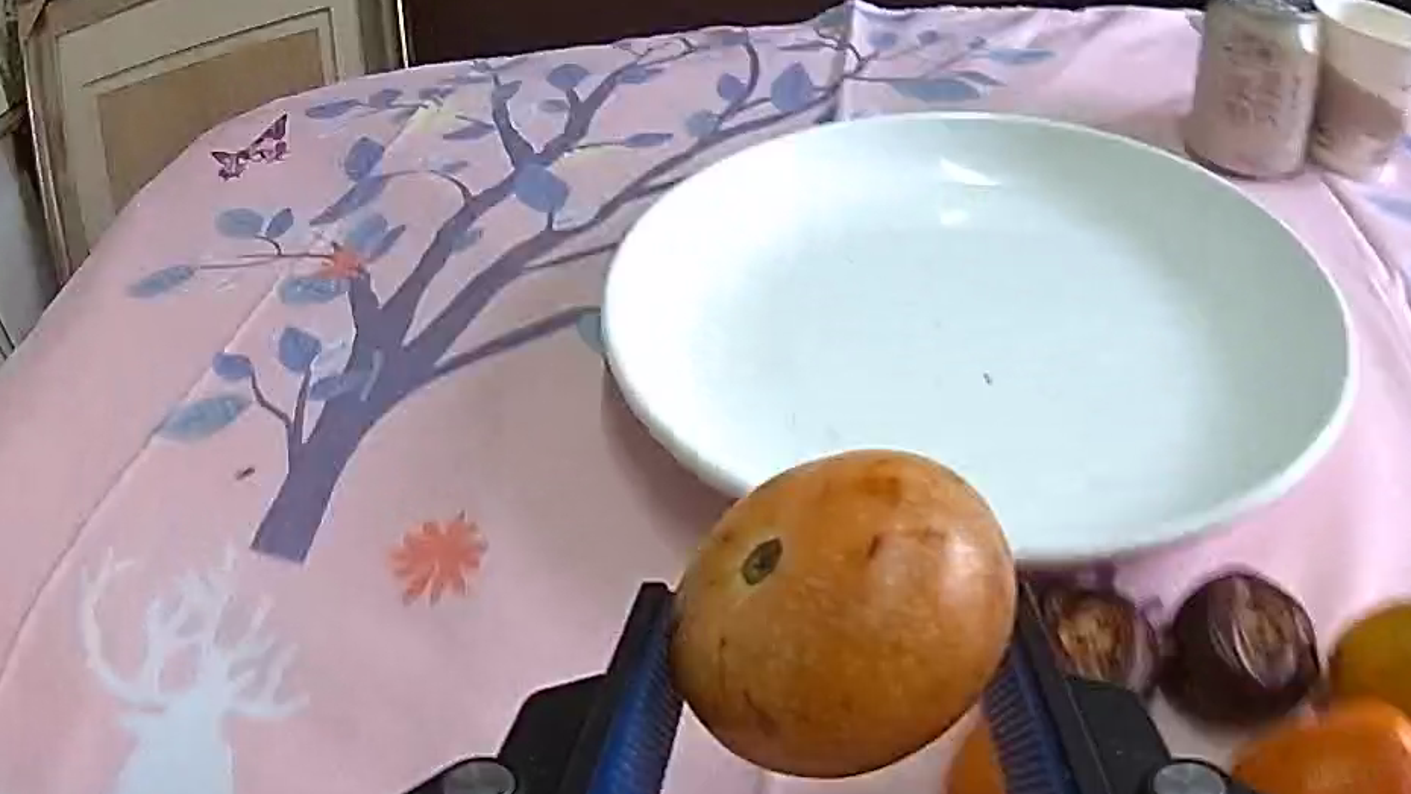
Work out the camera-relative left/right, up/down and forward/back move that takes the white plate at (982, 322) to the spot where the orange-yellow round fruit at (845, 611) is.
[1] left 5.3 cm, then up 4.5 cm, then back 23.7 cm
[2] right 5.3 cm, then up 4.5 cm, then back 23.7 cm
[3] left 5.3 cm, then down 4.5 cm, then back 23.7 cm
[4] right 5.3 cm, then down 4.5 cm, then back 23.7 cm
3
Would the robot find the orange-yellow round fruit at (845, 611) too wide for its fingers, which open to 6.4 cm?
[1] No
[2] Yes
1
